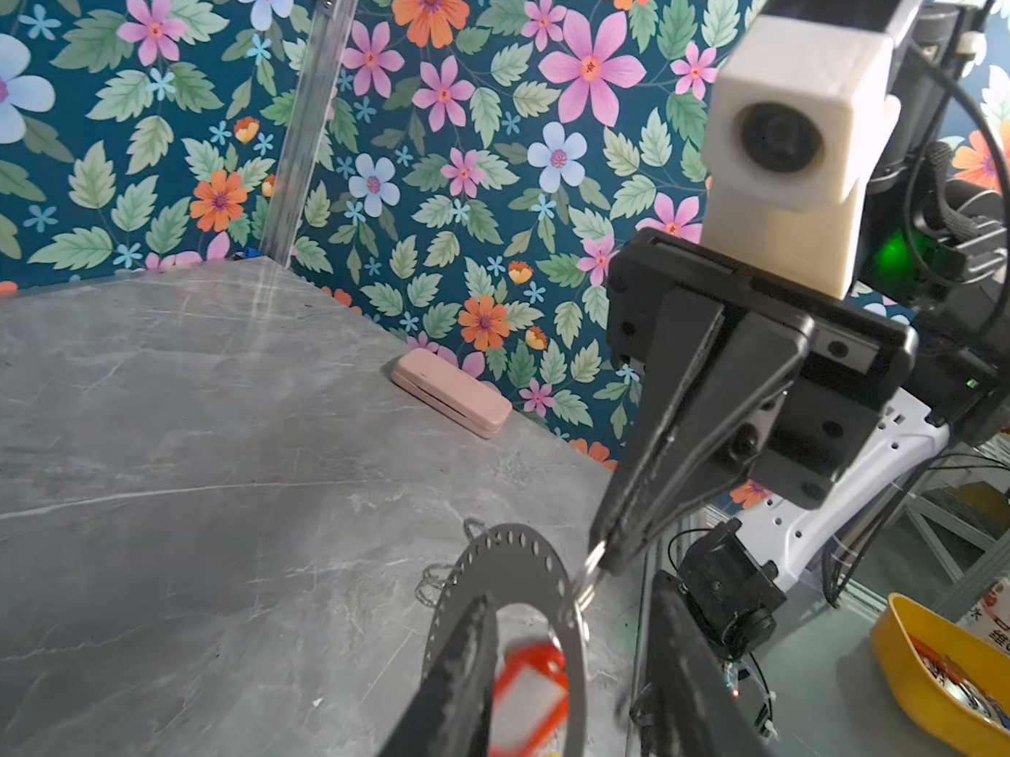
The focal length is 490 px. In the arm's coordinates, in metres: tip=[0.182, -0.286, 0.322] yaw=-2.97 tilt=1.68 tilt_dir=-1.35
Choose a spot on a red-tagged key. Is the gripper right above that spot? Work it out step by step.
Red-tagged key: pixel (526, 695)
Where the gripper would land: below the image
Offset right in the image ≈ -0.002 m
Offset up in the image ≈ -0.002 m
Image right, in the arm's axes = (cos(yaw), sin(yaw)) = (cos(-2.97), sin(-2.97)) = (-0.985, -0.171)
Image up, in the arm's axes = (-sin(yaw), cos(yaw)) = (0.171, -0.985)
Move = offset right × image right + offset up × image up = -0.002 × (-0.985, -0.171) + (-0.002) × (0.171, -0.985) = (0.002, 0.002) m
Target = tip + move = (0.182, -0.286) + (0.002, 0.002) = (0.184, -0.284) m
Distance to move = √(0.002² + 0.002²) = 0.003 m
Lined up (within 0.02 m)? 0.003 < 0.02, so yes
